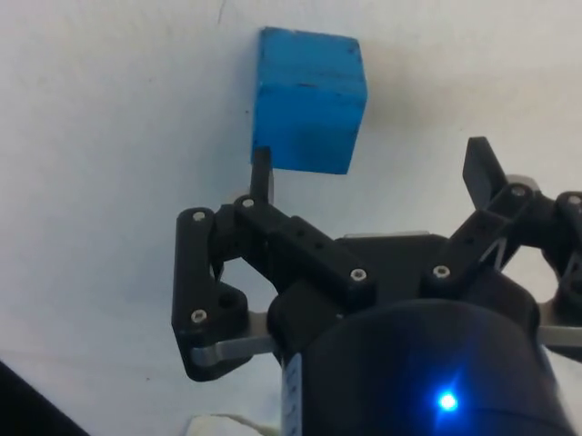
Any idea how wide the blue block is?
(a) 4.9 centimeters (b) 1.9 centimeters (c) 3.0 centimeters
(a)
